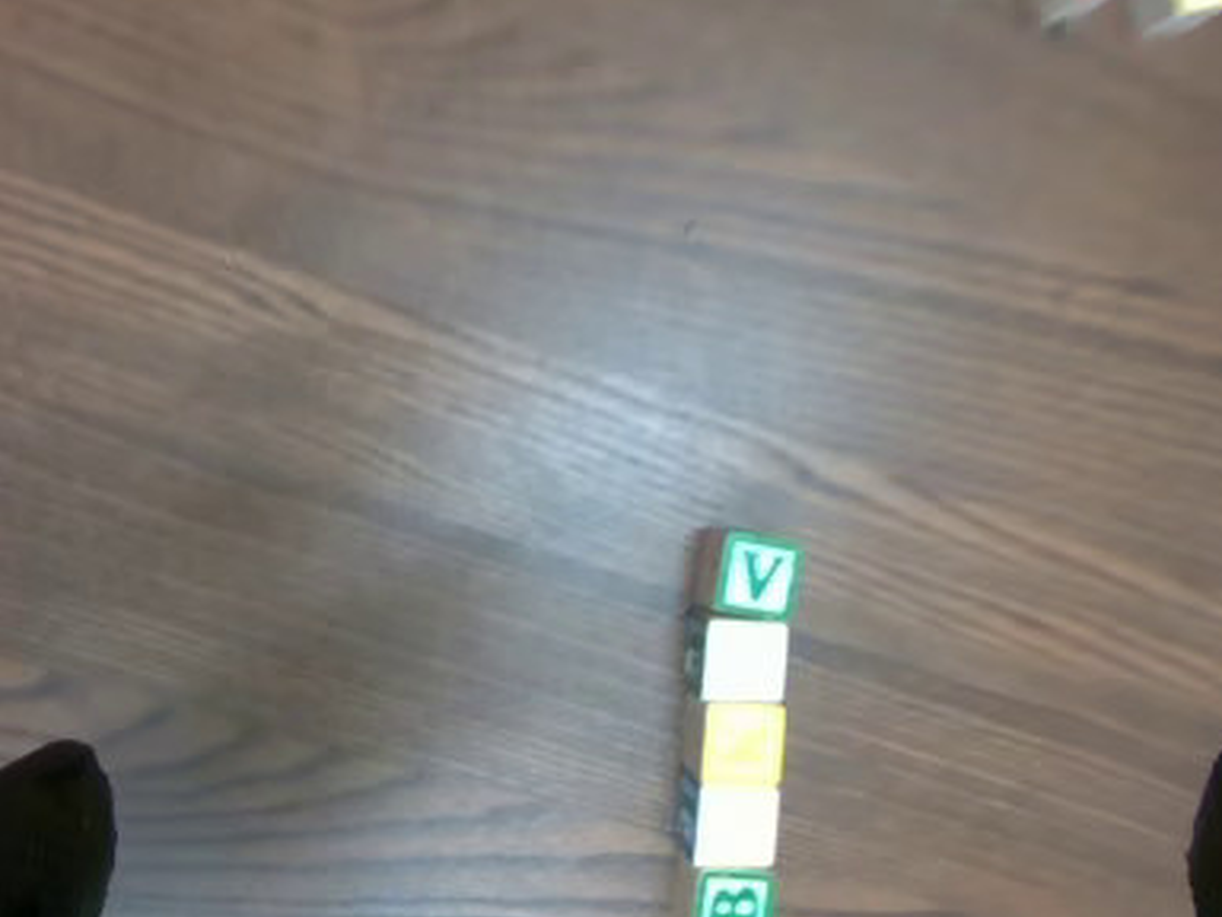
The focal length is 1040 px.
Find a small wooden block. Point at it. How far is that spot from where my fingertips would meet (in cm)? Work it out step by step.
Where the fingertips would meet: pixel (627, 805), depth ≈ 9.5 cm
Small wooden block: pixel (736, 893), depth ≈ 37.7 cm
Ahead = object depth - fingertip depth = 37.7 - 9.5 = 28.2 cm
Right of the fingertips ≈ 3.7 cm
Down from the fingertips ≈ 13.2 cm
Distance = √(ahead² + right² + down²) = √(28.2² + 3.7² + 13.2²) = 31.4 cm
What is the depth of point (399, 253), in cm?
38.9
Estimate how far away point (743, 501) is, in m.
0.413
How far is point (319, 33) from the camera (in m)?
0.385
